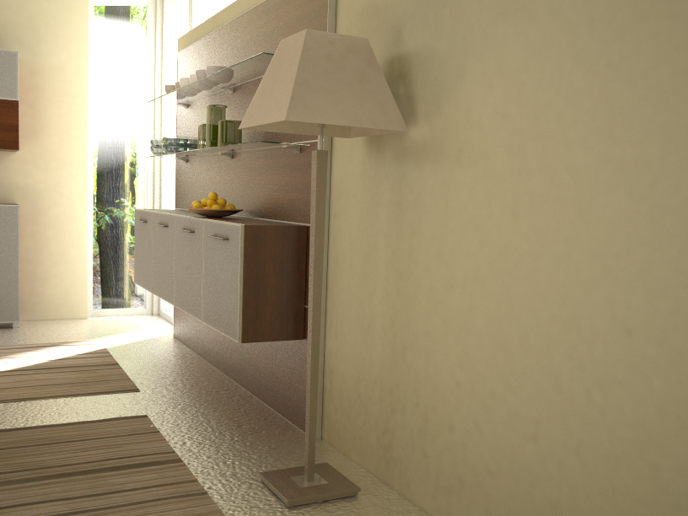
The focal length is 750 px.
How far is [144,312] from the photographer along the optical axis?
7.16 metres

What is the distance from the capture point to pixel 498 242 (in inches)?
95.5

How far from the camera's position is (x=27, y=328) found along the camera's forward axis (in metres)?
6.28

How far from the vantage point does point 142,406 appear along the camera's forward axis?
4.12 metres

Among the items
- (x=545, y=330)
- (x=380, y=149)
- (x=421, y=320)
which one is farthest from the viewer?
(x=380, y=149)

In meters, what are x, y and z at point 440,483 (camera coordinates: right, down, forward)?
(0.36, 0.83, 2.73)

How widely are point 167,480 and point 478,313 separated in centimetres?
149

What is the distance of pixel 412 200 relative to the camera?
2.90 m

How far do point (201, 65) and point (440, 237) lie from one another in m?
3.20

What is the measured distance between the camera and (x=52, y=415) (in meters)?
3.92

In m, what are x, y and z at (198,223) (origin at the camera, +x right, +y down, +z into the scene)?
(-0.81, -0.19, 4.18)

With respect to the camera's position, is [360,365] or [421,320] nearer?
[421,320]

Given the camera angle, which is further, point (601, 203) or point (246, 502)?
point (246, 502)

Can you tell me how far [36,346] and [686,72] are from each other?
498cm

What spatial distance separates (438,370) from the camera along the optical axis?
2.74 metres

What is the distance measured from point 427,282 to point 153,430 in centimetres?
172

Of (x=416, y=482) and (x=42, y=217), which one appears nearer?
(x=416, y=482)

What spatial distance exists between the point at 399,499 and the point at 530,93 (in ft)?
5.39

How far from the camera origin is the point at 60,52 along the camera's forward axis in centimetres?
655

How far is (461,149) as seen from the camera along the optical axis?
8.57ft

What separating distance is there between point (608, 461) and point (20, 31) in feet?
20.0

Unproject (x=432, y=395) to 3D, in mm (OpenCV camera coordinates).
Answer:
(333, 515, 2775)

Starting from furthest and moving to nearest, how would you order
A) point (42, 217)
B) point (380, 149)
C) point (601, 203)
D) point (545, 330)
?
1. point (42, 217)
2. point (380, 149)
3. point (545, 330)
4. point (601, 203)
